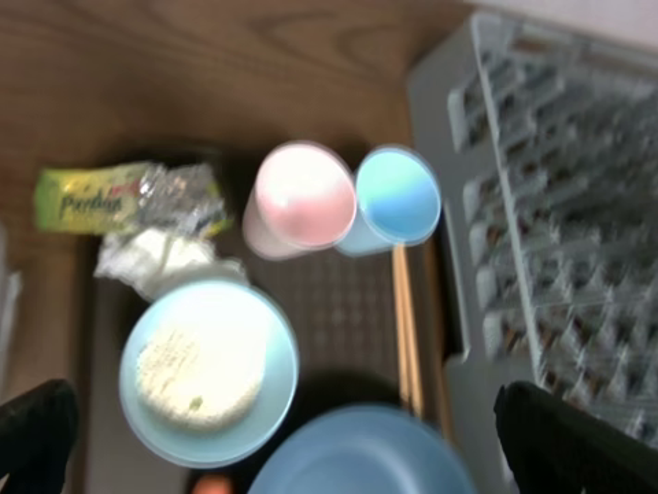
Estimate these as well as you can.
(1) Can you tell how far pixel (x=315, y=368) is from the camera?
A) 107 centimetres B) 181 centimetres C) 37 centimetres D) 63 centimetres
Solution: C) 37 centimetres
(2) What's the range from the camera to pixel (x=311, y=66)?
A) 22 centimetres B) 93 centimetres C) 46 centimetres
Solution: C) 46 centimetres
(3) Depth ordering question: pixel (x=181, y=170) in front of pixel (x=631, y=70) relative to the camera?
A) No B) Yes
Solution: B) Yes
